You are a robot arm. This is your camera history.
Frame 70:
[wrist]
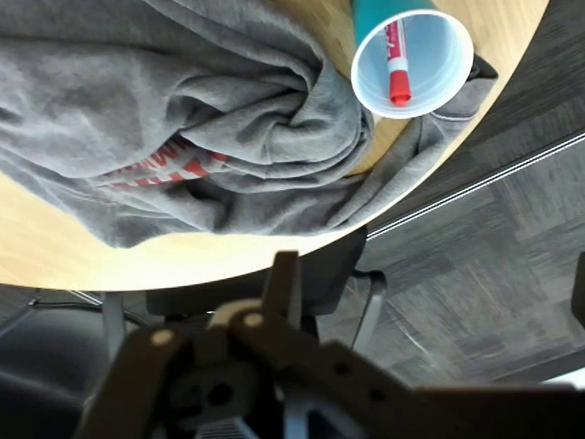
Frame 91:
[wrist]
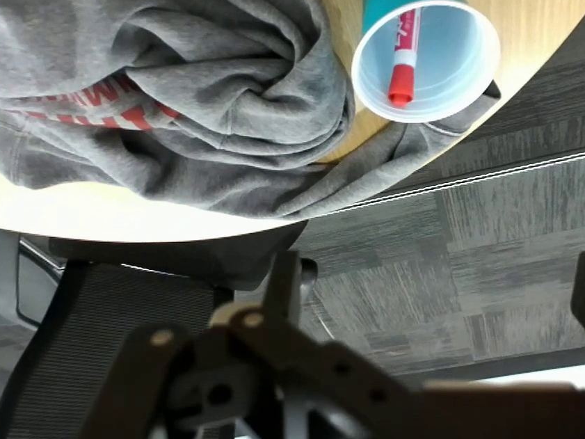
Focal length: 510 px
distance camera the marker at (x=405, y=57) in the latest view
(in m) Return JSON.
{"answer_m": 0.357}
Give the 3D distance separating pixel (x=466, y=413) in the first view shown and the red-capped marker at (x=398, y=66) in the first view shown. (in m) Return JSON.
{"answer_m": 0.375}
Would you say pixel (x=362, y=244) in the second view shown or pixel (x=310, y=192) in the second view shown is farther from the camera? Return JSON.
{"answer": "pixel (x=362, y=244) in the second view shown"}
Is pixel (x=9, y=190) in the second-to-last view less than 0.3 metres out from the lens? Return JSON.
{"answer": false}
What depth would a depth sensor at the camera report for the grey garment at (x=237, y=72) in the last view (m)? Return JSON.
{"answer_m": 0.370}
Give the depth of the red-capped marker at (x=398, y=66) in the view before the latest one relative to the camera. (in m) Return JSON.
{"answer_m": 0.421}
